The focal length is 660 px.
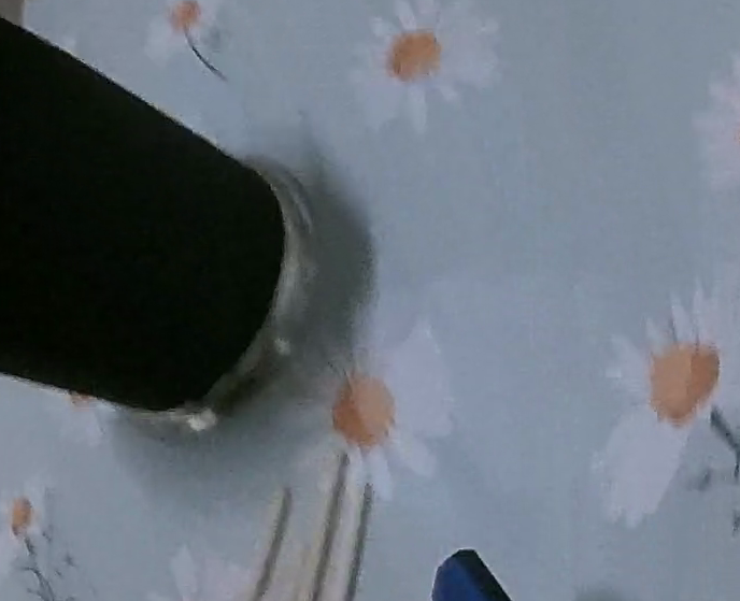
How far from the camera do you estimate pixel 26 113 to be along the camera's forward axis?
6.03 inches

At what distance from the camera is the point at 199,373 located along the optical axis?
228mm

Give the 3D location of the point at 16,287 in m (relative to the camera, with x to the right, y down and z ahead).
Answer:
(-0.094, -0.005, 0.160)

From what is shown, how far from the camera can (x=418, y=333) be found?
8.39 inches

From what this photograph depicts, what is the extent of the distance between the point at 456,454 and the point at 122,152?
13.3cm

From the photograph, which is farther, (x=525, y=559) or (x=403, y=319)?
(x=403, y=319)

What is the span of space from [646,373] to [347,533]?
0.10 m

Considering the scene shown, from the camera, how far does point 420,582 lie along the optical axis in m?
0.19

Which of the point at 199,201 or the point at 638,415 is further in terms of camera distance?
the point at 199,201

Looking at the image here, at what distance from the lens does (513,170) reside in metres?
0.21

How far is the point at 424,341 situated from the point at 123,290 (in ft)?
0.31

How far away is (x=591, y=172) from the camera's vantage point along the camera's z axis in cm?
19.9

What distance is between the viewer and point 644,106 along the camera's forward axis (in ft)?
0.64

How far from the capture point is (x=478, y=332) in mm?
203

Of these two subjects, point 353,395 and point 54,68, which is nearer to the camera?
point 54,68

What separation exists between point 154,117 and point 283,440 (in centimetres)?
11.8

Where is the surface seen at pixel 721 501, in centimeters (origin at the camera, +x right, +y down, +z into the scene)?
(9.6, 4.7, 15.2)

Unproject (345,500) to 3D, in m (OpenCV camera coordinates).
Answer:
(-0.006, 0.064, 0.207)

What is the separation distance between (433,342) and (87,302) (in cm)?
10.6

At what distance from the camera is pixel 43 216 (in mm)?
160

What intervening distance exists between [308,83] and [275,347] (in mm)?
116
